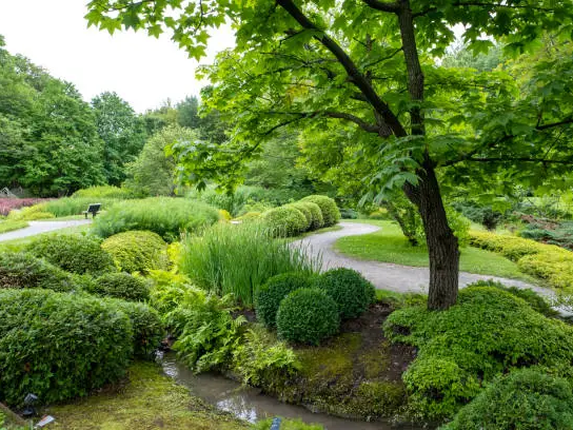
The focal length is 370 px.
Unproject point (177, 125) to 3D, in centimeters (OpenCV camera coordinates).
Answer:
(-704, -575, 2366)

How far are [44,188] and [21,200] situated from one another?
5.81 meters

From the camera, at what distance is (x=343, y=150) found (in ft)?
22.0

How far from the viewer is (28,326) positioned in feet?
9.91

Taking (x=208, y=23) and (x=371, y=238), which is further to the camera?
(x=371, y=238)

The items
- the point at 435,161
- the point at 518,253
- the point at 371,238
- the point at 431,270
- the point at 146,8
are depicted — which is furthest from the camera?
the point at 371,238

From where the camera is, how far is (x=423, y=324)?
3755mm

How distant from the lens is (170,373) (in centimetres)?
403

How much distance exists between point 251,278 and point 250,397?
1.90 meters

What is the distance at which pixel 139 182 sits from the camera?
23.2 meters

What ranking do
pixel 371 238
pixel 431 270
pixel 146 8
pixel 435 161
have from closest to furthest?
pixel 146 8 → pixel 435 161 → pixel 431 270 → pixel 371 238

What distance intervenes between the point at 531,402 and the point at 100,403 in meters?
3.23

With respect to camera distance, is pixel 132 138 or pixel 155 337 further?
pixel 132 138

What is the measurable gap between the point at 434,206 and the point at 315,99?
5.13 ft

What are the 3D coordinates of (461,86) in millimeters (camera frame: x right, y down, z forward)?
(1750, -1276, 3647)

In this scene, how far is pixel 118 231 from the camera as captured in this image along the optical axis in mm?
7925

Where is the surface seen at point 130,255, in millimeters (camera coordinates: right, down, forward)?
(-2720, 706, 6375)

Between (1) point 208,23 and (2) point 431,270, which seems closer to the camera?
(1) point 208,23

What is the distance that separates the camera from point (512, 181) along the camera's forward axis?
3.46 meters

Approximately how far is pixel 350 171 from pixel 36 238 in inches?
214

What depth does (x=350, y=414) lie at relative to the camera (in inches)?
127

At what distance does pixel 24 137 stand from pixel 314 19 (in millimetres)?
28803

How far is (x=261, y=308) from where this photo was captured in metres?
4.40
